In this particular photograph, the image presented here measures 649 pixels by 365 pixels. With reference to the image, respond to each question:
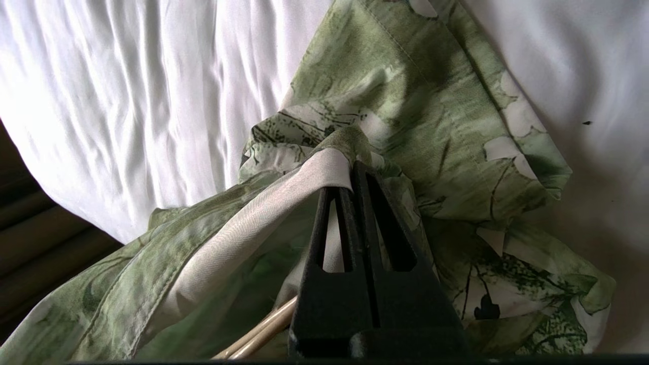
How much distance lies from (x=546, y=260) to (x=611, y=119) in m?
0.077

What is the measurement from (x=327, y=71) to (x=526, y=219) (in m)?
0.144

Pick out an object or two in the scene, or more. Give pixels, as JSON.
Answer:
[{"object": "clothes hanger", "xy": [256, 331]}]

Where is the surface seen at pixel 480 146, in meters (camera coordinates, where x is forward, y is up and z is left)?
(0.181, 0.021, -0.086)

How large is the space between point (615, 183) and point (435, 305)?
16.1 cm

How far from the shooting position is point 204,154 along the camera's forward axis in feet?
1.068

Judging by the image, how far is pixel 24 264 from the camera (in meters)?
1.239

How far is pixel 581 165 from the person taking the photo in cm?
17.2

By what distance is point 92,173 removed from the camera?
0.478 meters

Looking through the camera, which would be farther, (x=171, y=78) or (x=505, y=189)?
(x=171, y=78)

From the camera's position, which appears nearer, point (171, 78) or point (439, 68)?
point (439, 68)

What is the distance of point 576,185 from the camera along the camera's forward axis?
0.177 m

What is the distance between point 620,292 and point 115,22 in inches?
17.38

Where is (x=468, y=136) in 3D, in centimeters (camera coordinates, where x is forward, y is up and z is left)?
(18.2, 2.7, -8.0)

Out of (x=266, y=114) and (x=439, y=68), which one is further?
(x=266, y=114)

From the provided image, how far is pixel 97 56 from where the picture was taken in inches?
13.65

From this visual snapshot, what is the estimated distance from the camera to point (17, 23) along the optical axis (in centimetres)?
39.8

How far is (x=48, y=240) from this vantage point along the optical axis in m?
1.287
